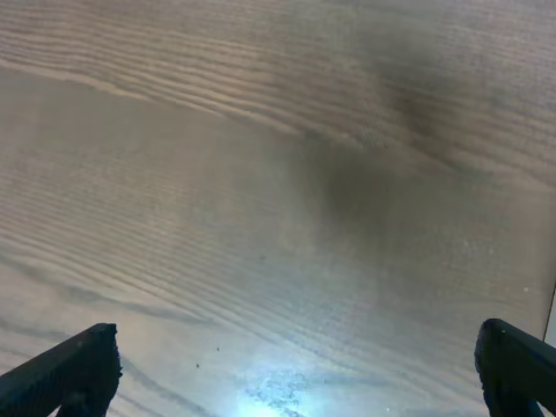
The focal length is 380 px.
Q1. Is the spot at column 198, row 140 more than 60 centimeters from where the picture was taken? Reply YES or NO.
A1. NO

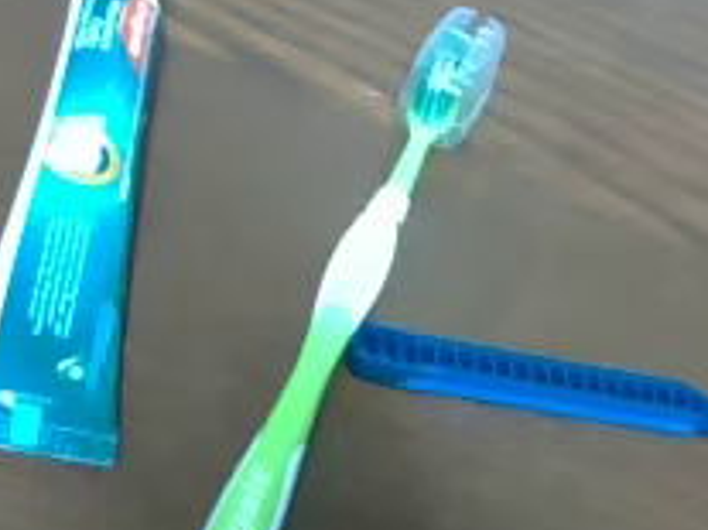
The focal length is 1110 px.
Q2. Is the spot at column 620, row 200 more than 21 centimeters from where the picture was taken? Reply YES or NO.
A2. YES

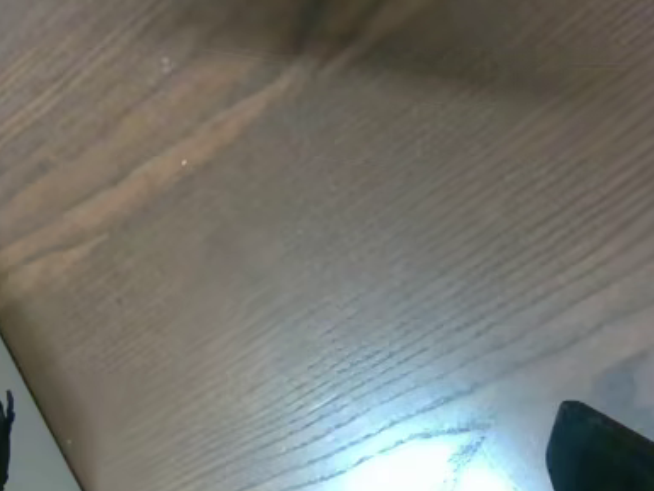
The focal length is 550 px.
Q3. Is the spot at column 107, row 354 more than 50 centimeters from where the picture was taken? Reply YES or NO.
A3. NO

